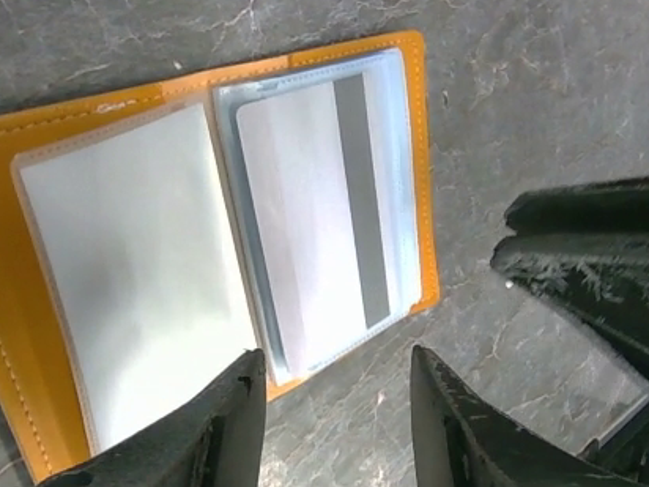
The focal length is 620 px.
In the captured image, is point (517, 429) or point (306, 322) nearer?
point (517, 429)

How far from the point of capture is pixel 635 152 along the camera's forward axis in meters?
0.379

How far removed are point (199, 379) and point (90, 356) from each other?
3.4cm

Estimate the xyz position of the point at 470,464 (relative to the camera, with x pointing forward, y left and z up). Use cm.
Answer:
(8.1, -2.0, -3.0)

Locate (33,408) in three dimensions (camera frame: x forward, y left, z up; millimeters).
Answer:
(145, 69, -39)

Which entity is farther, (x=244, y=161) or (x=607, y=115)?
(x=607, y=115)

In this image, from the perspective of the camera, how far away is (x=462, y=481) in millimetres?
80

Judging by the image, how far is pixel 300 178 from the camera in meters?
0.189

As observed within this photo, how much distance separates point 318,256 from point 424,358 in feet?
0.224

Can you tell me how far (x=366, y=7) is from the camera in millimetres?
207

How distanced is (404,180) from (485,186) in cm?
6.7

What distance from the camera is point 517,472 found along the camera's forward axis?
75 mm

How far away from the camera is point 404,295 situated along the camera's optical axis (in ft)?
0.759

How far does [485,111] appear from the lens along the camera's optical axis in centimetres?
26.3

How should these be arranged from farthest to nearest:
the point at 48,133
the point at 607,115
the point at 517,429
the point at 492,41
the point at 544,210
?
the point at 607,115
the point at 492,41
the point at 544,210
the point at 48,133
the point at 517,429

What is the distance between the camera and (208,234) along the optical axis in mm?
167

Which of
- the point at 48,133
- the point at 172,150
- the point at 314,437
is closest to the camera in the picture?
the point at 48,133

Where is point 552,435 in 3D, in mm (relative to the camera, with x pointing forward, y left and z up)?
(372, -142, -120)

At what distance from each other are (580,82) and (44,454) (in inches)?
11.47

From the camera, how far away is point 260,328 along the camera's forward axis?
7.35 inches

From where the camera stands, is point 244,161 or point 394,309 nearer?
point 244,161

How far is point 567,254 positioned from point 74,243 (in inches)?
4.81
